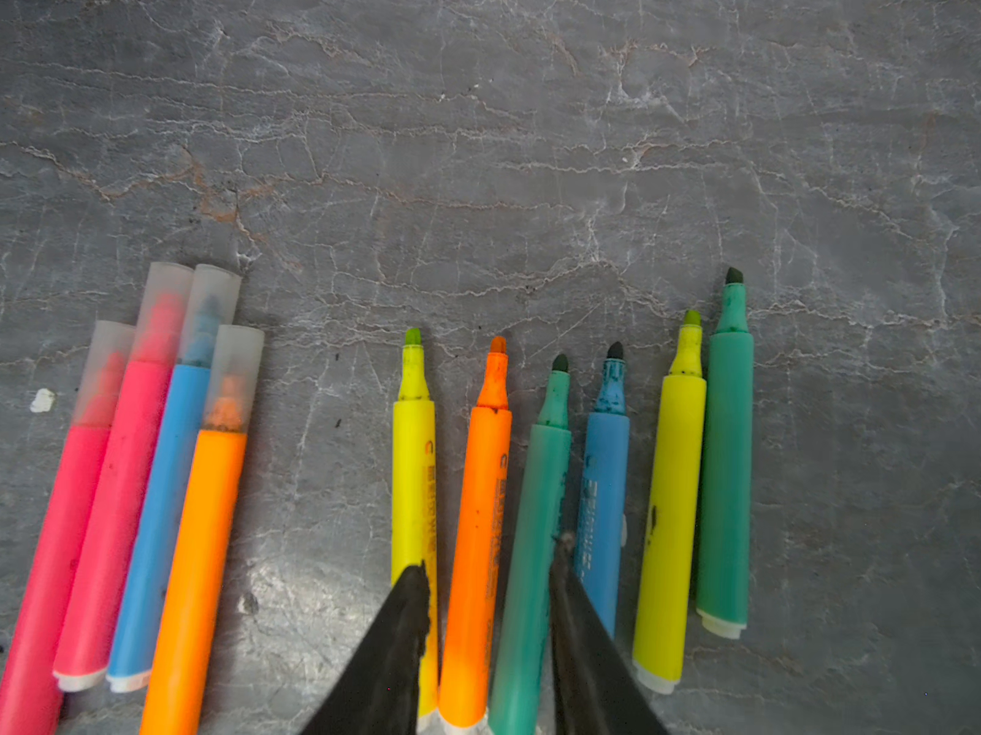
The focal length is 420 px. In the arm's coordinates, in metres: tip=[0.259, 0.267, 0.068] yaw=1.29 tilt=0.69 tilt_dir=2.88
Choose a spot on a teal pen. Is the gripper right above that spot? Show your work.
Teal pen: at (538, 509)
Spot straight below the gripper: (483, 546)
Offset right in the image ≈ 0.019 m
Offset up in the image ≈ 0.011 m
Image right, in the arm's axes = (cos(yaw), sin(yaw)) = (cos(1.29), sin(1.29)) = (0.277, 0.961)
Image up, in the arm's axes = (-sin(yaw), cos(yaw)) = (-0.961, 0.277)
Move = offset right × image right + offset up × image up = 0.019 × (0.277, 0.961) + 0.011 × (-0.961, 0.277) = (-0.005, 0.021) m
Goal = tip + move = (0.259, 0.267) + (-0.005, 0.021) = (0.254, 0.288) m
Distance to move = √((-0.005)² + 0.021²) = 0.022 m
Lined up (within 0.02 m)? 0.022 ≥ 0.02, so no
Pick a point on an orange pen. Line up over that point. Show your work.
Orange pen: at (479, 509)
Spot straight below the gripper: (483, 546)
Offset right in the image ≈ -0.001 m
Offset up in the image ≈ 0.011 m
Image right, in the arm's axes = (cos(yaw), sin(yaw)) = (cos(1.29), sin(1.29)) = (0.277, 0.961)
Image up, in the arm's axes = (-sin(yaw), cos(yaw)) = (-0.961, 0.277)
Move = offset right × image right + offset up × image up = -0.001 × (0.277, 0.961) + 0.011 × (-0.961, 0.277) = (-0.011, 0.002) m
Goal = tip + move = (0.259, 0.267) + (-0.011, 0.002) = (0.248, 0.269) m
Distance to move = √((-0.011)² + 0.002²) = 0.011 m
Lined up before moving (within 0.02 m)? 0.011 < 0.02, so yes
